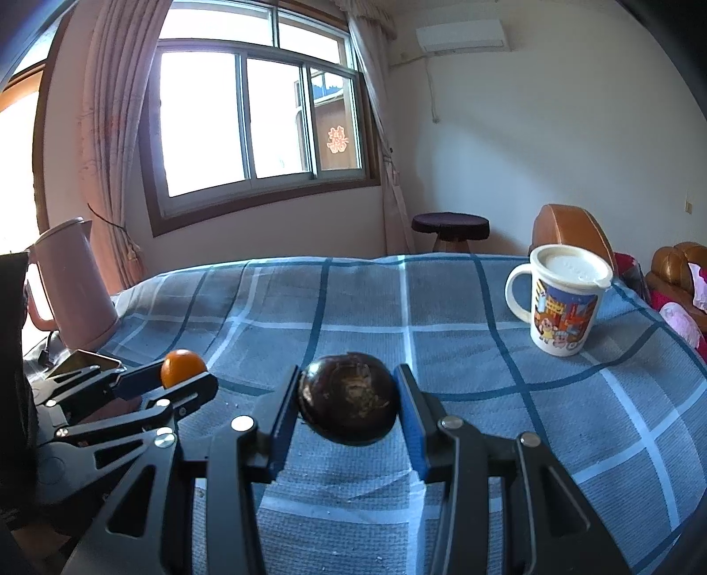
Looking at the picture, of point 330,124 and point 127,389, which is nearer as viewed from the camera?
point 127,389

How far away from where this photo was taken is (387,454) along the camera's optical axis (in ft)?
0.536

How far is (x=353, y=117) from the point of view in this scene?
75.84 inches

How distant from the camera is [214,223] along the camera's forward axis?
119.5 cm

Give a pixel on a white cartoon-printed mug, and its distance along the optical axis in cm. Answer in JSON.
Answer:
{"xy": [560, 300], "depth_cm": 19.5}

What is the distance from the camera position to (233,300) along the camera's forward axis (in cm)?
36.9

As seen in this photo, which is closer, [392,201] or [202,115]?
[202,115]

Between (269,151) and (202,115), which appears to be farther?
(269,151)

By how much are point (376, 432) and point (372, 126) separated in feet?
8.103

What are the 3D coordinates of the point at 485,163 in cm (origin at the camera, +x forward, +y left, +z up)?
(186.2, -120.2, 118.6)

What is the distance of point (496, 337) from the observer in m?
0.270

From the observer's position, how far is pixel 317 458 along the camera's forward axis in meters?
0.168

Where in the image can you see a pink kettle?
(72,282)

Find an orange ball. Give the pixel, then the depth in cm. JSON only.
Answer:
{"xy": [182, 361], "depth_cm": 15.0}

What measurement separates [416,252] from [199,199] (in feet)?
6.274

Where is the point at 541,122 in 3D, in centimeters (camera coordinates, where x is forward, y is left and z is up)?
(136.5, -157.4, 144.9)

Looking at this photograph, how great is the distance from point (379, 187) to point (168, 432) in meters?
2.457

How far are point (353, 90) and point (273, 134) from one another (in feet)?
3.166

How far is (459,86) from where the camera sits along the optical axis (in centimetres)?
162.6

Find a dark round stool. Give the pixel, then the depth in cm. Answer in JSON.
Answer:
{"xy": [450, 228], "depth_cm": 181.7}

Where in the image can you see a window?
[260, 119]

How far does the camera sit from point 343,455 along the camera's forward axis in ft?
0.554
